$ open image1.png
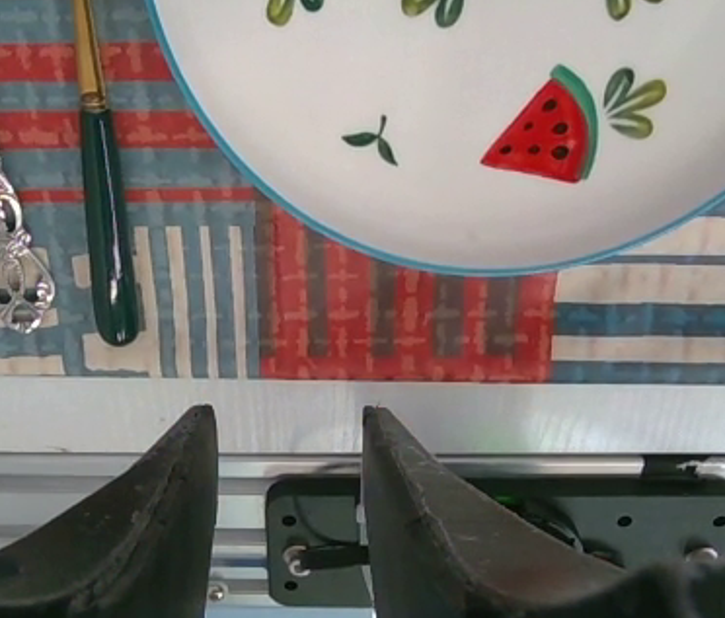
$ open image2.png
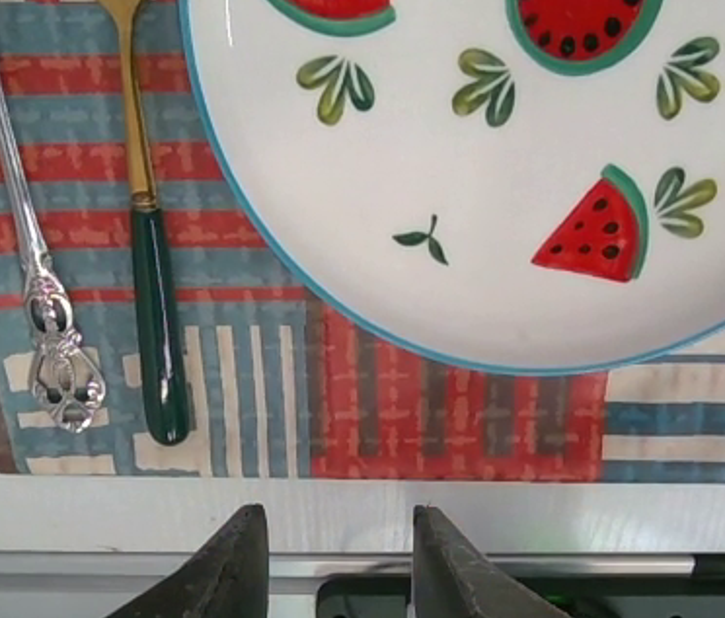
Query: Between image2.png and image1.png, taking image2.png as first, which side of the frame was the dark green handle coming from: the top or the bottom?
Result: The bottom
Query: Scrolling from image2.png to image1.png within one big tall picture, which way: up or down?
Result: Down
